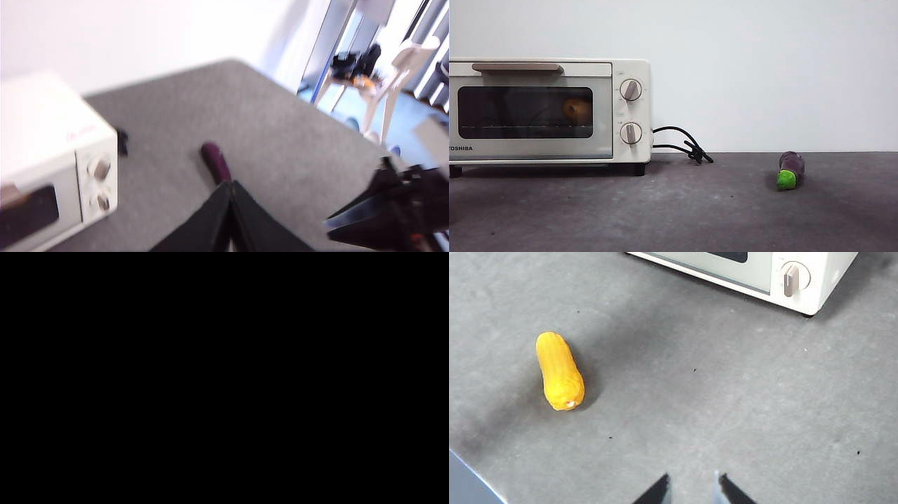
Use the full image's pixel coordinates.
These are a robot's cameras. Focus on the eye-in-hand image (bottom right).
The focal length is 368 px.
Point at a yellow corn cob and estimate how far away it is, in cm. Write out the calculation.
Pixel: (560, 371)
Opposite edges: (542, 374), (577, 367)
Span in pixels = sqrt((577 - 542)^2 + (374 - 367)^2) = 36 px
True span ≈ 4.2 cm
Depth = focal length * true span / span in pixels = 368 * 4.2 / 36 = 42.9 cm
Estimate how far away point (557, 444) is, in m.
0.436
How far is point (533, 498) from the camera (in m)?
0.402
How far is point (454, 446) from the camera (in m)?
0.450
